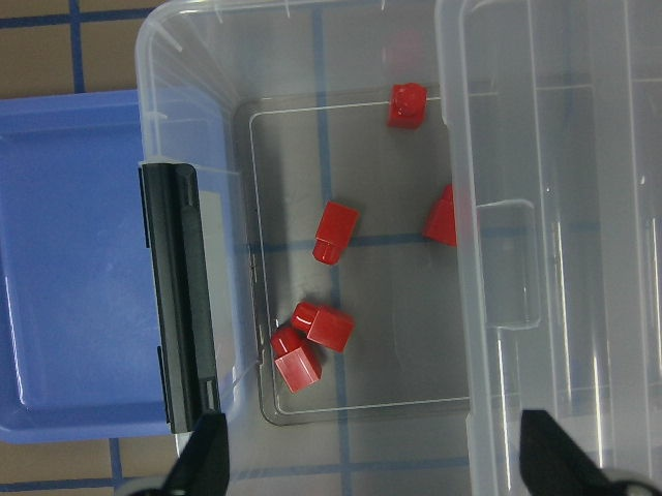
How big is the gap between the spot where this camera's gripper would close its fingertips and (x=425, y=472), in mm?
381

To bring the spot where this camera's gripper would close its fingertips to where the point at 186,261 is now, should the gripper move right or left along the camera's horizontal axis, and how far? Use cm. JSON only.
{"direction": "left", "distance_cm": 10.9}

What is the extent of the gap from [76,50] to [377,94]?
295 mm

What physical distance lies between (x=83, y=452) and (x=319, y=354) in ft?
0.866

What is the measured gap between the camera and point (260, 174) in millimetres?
472

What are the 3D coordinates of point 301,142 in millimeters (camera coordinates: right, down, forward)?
(-32, -106, 470)

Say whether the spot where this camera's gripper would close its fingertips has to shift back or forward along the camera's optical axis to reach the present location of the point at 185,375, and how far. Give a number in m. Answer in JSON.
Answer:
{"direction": "forward", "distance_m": 0.154}

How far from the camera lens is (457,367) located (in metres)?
0.483

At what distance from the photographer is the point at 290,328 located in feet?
1.514

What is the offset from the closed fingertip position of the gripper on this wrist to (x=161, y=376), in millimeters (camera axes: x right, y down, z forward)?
(-128, 28, 161)

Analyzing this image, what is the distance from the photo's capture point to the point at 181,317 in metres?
0.312

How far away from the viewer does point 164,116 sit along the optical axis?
31.6 cm

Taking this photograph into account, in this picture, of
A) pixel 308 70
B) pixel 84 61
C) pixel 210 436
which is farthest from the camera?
pixel 84 61

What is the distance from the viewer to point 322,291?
0.479m

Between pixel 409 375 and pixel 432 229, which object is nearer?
pixel 432 229

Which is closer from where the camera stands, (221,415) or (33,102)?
(221,415)

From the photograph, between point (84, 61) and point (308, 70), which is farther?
point (84, 61)

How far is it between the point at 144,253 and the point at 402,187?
264 millimetres

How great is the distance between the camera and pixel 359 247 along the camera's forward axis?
47.6 centimetres

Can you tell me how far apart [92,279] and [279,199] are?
20.3 cm

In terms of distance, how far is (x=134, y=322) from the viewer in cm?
48.1

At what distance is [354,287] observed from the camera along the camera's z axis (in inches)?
18.86

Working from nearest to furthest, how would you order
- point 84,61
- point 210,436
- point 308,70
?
point 210,436, point 308,70, point 84,61

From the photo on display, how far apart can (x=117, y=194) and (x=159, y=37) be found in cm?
21.1

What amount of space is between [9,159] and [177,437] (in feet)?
1.113

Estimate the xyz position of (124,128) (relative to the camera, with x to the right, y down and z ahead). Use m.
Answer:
(-0.204, -0.118, 0.467)

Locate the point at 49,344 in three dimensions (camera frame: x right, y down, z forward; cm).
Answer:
(-28.7, 9.6, 48.3)
